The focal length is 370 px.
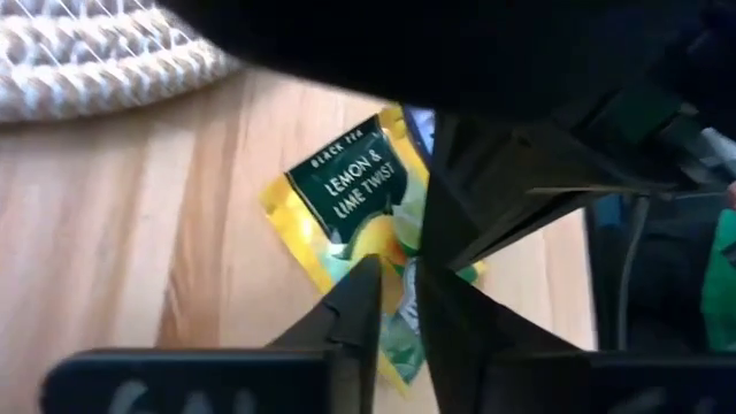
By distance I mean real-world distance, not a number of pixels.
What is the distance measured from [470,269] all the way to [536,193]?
5.7 centimetres

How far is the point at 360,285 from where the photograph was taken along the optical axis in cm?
8.3

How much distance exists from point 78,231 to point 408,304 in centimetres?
8.2

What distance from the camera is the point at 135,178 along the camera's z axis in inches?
2.88

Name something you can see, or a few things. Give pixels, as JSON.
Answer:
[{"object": "yellow-green lemon-lime sachet", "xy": [344, 197]}, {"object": "counter", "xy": [137, 230]}]

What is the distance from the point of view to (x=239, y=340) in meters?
0.081

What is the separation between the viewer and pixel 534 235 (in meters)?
0.168

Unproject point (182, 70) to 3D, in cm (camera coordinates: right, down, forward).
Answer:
(-3.9, -2.9, 7.7)

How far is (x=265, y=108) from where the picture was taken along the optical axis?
95 millimetres

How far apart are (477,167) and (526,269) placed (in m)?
0.085

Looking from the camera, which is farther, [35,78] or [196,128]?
[196,128]

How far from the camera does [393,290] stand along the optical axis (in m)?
0.109

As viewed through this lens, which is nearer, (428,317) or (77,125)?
(77,125)

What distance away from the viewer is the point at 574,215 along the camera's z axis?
19.6 cm

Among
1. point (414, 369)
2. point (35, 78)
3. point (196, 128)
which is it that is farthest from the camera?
point (414, 369)

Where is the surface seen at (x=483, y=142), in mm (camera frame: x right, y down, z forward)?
(28, -17, 92)

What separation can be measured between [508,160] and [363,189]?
40 mm

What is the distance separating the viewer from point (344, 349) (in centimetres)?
5.7
